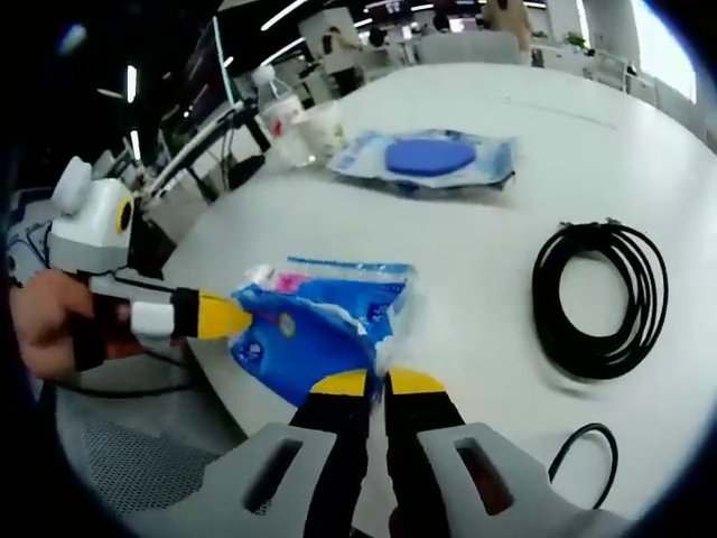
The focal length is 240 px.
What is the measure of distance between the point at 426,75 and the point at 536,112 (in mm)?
483

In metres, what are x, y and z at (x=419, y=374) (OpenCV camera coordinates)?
(0.021, 0.047, 0.091)

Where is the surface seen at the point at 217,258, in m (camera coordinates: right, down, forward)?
(-0.204, -0.007, 0.276)

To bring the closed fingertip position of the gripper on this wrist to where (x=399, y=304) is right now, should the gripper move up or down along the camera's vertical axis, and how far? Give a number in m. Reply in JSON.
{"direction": "up", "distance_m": 0.031}

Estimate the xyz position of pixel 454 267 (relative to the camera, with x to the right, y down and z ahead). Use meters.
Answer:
(0.058, 0.003, 0.156)

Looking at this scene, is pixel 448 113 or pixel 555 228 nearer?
pixel 555 228

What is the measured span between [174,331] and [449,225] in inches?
8.37

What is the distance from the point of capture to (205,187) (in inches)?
48.58

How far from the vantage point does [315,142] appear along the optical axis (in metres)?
0.27

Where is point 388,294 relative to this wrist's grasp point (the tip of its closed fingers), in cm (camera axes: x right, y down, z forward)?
(0.0, -3.7, 1.4)

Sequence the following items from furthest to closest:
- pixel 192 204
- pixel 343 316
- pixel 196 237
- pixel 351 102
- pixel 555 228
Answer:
pixel 192 204 → pixel 351 102 → pixel 196 237 → pixel 555 228 → pixel 343 316

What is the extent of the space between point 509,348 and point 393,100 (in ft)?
1.76

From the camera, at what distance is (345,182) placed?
27.0 centimetres

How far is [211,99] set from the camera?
0.36 meters

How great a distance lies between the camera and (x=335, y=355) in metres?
0.13

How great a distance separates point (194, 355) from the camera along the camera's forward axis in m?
0.19

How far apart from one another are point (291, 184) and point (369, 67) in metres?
2.85

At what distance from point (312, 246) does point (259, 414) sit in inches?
6.04

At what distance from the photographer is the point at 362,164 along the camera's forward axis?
0.880ft

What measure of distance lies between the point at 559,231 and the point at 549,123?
0.827 feet

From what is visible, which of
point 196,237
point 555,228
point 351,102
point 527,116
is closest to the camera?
point 555,228

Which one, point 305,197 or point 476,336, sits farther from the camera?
point 305,197

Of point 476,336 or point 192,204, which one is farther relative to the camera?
point 192,204

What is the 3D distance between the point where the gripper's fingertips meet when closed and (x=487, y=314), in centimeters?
6.5

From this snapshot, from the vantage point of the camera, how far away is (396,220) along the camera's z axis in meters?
0.20

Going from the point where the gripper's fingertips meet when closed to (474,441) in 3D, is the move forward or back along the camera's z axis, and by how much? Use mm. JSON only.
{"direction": "back", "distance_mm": 77}

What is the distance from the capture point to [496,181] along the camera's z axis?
0.16 meters
